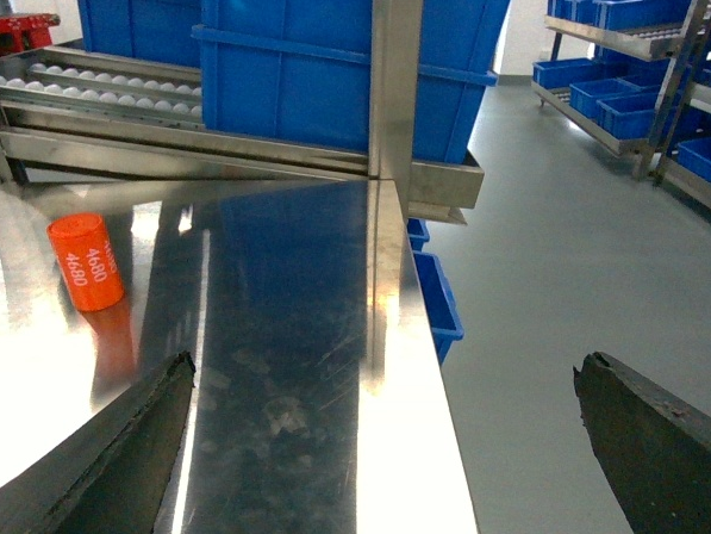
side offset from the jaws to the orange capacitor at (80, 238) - Left by 24 centimetres.
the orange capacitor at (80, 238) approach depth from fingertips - 29 centimetres.
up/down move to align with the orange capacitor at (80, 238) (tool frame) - Down by 13 centimetres.
